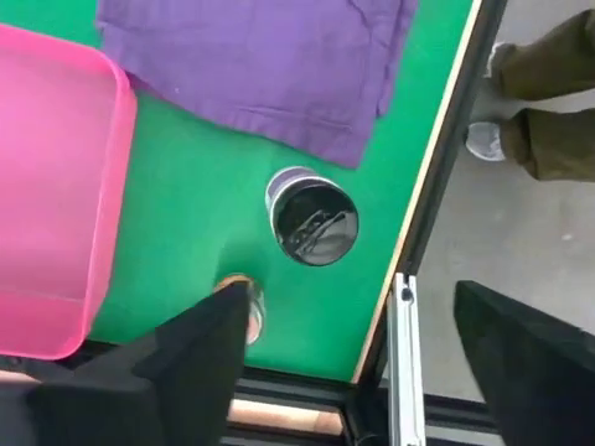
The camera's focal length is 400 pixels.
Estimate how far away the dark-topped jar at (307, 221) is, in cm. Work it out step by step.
Real span ≈ 4.4 cm
Opposite edges: (288, 256), (330, 181)
Span in pixels = √((330 − 288)² + (256 − 181)²) = 86 px
Distance = focal length × real span ÷ span in pixels = 400 × 4.4 ÷ 86 = 20.5 cm
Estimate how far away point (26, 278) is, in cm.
29.3
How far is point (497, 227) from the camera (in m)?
1.232
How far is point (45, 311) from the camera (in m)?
0.282
